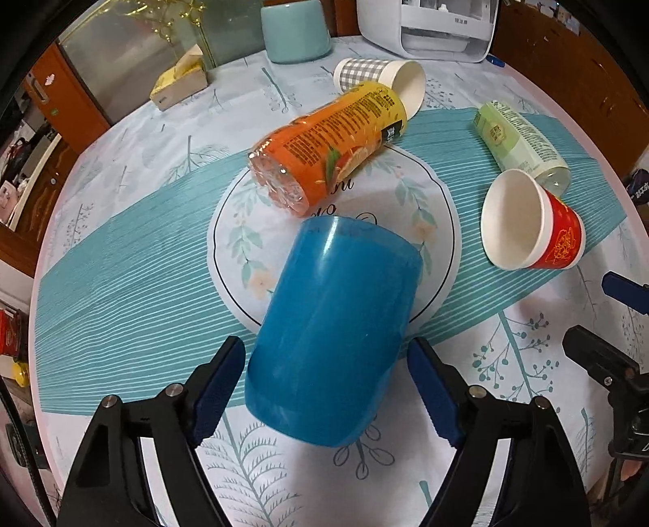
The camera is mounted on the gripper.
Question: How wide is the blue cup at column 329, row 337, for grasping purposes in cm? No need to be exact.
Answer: ~6 cm.

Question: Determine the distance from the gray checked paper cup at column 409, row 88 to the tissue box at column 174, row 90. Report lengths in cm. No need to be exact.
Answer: ~37 cm.

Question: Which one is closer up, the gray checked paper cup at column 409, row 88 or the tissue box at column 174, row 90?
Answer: The gray checked paper cup.

